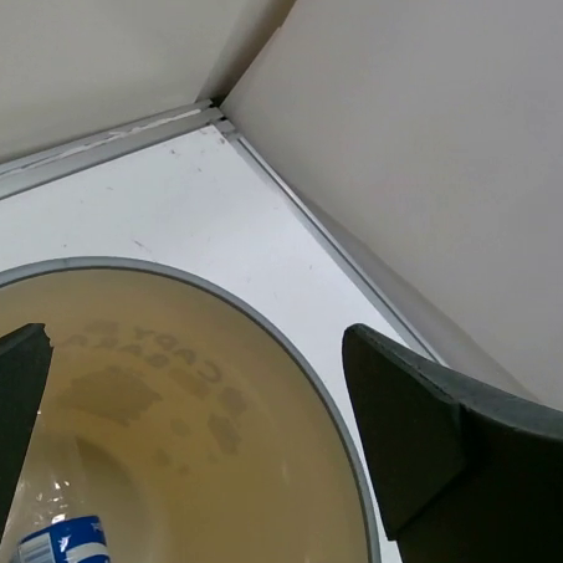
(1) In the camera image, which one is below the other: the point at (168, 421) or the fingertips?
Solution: The point at (168, 421).
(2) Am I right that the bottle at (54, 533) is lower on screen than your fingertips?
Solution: Yes.
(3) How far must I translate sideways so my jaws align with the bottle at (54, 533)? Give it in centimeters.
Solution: Left by 10.1 centimeters.
